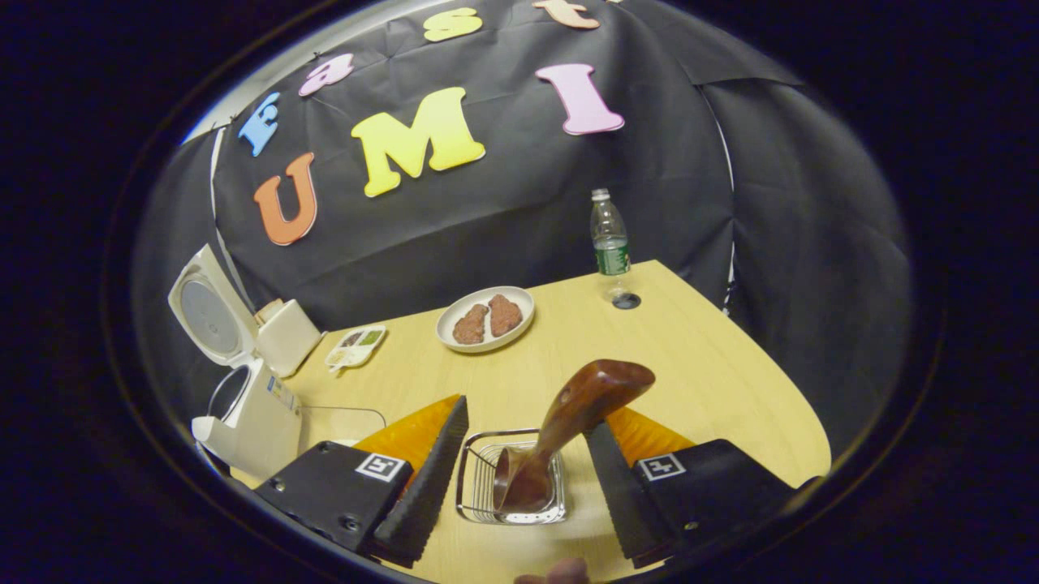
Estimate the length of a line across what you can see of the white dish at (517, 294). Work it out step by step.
True size: about 20.2 cm
Edge pixels: (437, 336), (533, 304)
Size in the image = sqrt((533 - 437)^2 + (336 - 304)^2) = 101 px
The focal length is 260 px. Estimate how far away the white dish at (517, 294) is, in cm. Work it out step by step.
Distance from the camera = focal length * true size / size in the image = 260 * 20.2 / 101 = 52.0 cm
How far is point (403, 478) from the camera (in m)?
0.06
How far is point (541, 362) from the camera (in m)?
0.38
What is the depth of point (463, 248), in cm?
66.8
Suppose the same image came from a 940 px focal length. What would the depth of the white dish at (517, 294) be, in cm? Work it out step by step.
Distance from the camera = focal length * true size / size in the image = 940 * 20.2 / 101 = 188.0 cm
